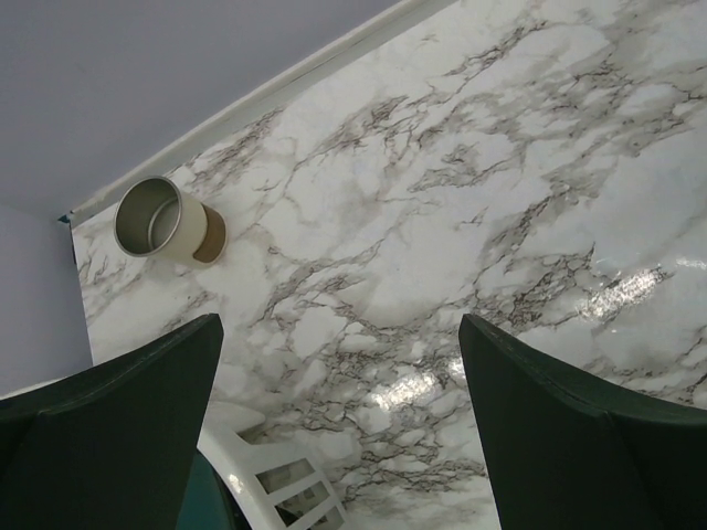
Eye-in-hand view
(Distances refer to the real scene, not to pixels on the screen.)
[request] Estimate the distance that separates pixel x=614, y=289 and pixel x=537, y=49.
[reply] 23.1 centimeters
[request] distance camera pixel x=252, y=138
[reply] 48.0 centimeters
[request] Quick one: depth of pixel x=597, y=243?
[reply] 34.5 centimeters
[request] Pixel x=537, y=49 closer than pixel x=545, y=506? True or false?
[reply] false
